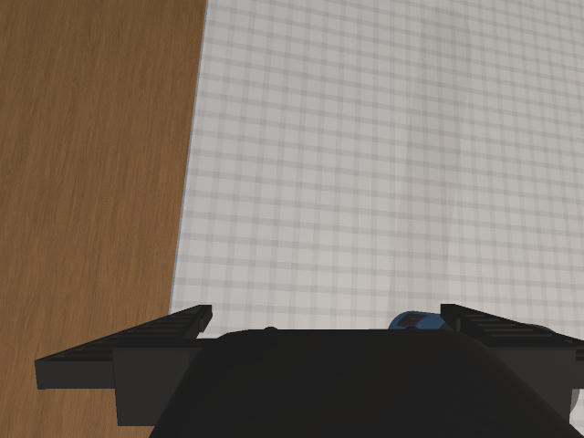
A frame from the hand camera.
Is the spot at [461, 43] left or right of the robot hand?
right

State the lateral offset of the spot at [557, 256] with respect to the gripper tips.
25.8 cm to the right

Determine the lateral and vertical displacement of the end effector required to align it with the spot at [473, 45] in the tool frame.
18.4 cm to the right; 19.4 cm up

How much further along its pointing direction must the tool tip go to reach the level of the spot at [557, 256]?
23.4 cm

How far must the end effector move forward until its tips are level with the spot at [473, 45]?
29.2 cm

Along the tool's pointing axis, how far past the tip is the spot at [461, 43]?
28.8 cm

